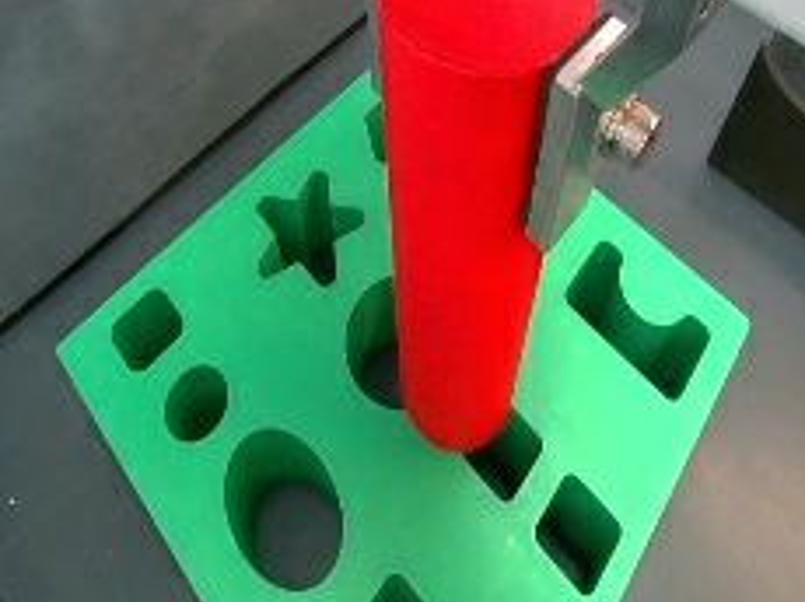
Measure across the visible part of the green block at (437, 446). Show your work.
Real size ≈ 24.6 cm
Opposite edges: (123, 287), (641, 549)
Apparent size = √((641 − 123)² + (549 − 287)²) = 580 px
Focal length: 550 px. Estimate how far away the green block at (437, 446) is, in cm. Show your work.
Distance = focal length × real size ÷ apparent size = 550 × 24.6 ÷ 580 = 23.3 cm
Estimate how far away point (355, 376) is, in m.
0.278
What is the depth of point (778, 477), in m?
0.278
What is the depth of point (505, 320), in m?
0.166
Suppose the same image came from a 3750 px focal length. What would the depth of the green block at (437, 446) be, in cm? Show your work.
Distance = focal length × real size ÷ apparent size = 3750 × 24.6 ÷ 580 = 159.1 cm
